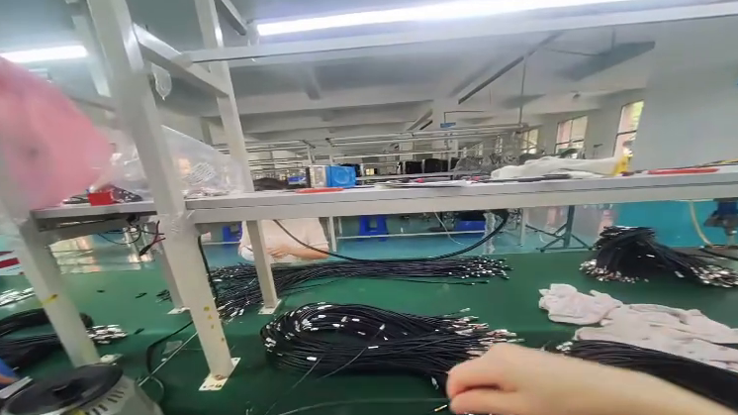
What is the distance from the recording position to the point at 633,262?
999 millimetres

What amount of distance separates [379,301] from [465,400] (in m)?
0.604

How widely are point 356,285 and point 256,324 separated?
344 mm

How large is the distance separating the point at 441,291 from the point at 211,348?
632 millimetres

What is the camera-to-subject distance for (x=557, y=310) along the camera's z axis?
0.723 m

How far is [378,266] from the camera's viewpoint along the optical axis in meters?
1.072

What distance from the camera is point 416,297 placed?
828 millimetres

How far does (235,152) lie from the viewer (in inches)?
28.33

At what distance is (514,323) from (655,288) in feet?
1.681

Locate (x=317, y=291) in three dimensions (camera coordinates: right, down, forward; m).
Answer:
(-0.159, 0.341, 0.902)

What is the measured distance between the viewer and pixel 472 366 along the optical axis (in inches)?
8.94

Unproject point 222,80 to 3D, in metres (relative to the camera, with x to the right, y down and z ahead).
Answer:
(-0.324, -0.364, 0.725)

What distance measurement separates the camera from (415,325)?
0.648m

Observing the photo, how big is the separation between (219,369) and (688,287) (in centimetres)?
123.0

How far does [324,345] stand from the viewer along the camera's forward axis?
1.738ft

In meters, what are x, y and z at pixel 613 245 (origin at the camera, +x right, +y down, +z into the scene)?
(0.825, 0.176, 1.097)

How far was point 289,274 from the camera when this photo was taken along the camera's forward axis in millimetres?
1026
